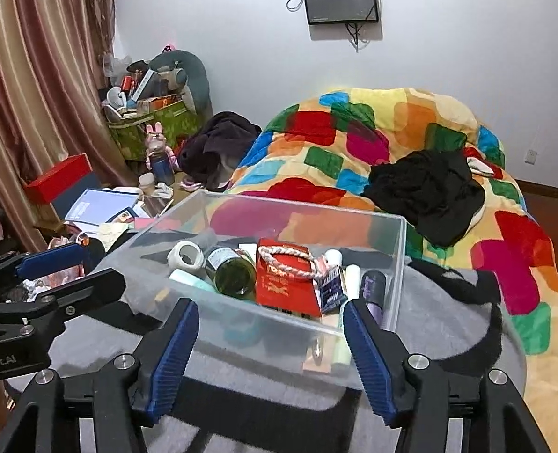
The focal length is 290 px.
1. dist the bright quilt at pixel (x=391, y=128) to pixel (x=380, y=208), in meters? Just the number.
0.358
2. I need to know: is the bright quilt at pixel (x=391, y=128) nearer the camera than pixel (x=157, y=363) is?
No
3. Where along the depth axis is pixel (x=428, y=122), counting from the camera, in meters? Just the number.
0.756
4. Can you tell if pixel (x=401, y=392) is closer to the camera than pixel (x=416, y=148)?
Yes
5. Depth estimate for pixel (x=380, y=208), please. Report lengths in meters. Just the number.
0.596
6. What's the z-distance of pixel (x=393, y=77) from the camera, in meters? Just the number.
1.427
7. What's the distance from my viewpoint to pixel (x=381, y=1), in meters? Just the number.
1.158
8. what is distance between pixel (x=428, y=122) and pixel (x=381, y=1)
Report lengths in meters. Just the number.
1.015
